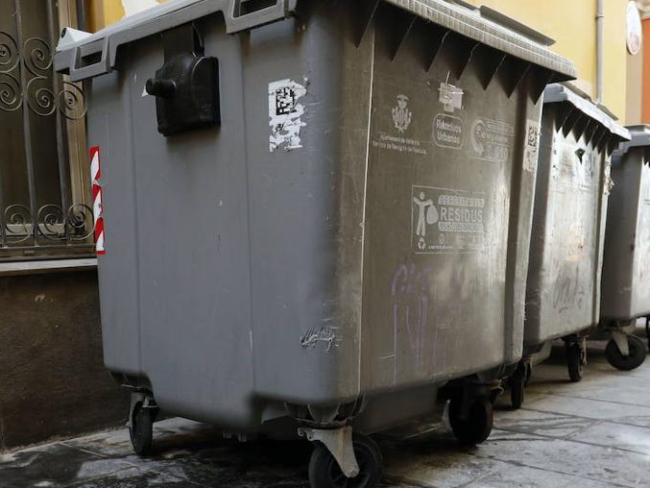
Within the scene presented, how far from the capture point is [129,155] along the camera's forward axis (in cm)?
257

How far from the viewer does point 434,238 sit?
7.98 feet

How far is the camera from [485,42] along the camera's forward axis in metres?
2.48

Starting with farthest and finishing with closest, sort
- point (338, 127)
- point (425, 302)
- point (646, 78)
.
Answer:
point (646, 78) > point (425, 302) > point (338, 127)

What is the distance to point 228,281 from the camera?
2239 millimetres

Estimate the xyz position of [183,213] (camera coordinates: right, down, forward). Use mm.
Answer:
(-525, -111, 2376)

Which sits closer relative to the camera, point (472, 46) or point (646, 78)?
point (472, 46)

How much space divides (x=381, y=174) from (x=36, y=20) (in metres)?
2.37

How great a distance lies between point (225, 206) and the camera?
2234 mm

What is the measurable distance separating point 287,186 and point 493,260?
1100 millimetres

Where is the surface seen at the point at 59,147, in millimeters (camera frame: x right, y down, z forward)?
(-1432, -519, 3410)

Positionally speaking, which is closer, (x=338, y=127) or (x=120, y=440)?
(x=338, y=127)

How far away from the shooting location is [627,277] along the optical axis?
4568 millimetres

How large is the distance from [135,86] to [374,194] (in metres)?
1.07

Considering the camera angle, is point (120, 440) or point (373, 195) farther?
point (120, 440)

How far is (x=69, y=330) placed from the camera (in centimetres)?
319

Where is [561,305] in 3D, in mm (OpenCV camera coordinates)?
(1313, 352, 3765)

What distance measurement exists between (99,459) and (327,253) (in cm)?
160

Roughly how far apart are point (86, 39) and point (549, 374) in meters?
3.72

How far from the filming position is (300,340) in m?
2.04

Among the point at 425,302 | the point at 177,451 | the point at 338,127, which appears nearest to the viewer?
the point at 338,127

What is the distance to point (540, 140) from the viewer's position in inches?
140
